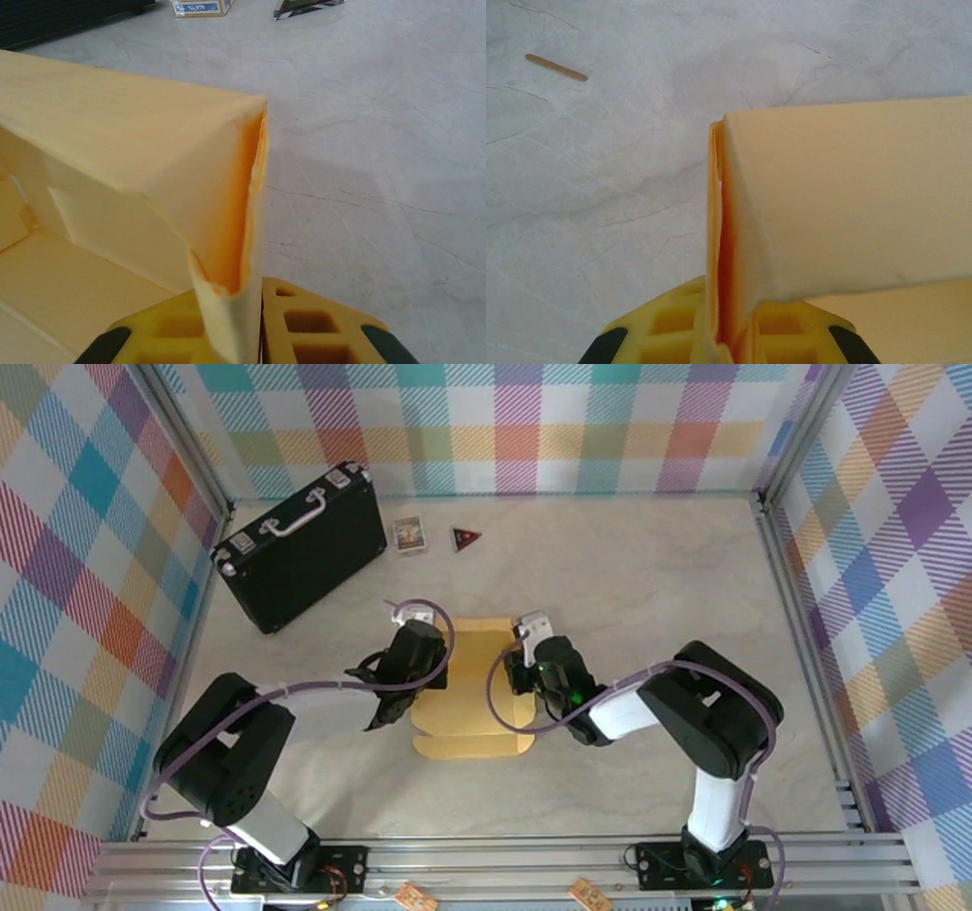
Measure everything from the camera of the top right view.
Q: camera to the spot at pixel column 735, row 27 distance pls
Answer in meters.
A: Depth: 0.193 m.
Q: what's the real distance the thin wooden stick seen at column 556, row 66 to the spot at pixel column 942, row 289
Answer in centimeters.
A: About 23.6 cm.
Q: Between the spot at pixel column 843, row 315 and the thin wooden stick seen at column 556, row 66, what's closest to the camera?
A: The spot at pixel column 843, row 315 is closer.
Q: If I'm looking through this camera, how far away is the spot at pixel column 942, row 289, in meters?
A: Approximately 0.141 m.
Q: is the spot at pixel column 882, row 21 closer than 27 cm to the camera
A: yes
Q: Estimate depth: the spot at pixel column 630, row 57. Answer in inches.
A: It's roughly 7.0 in from the lens.
